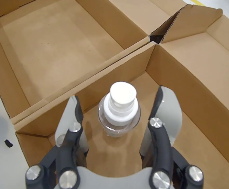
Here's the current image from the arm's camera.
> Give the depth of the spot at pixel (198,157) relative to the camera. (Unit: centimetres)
18.3
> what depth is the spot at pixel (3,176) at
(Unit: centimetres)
9.9
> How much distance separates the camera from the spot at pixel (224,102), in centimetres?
14.6
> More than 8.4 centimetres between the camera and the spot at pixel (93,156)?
Yep
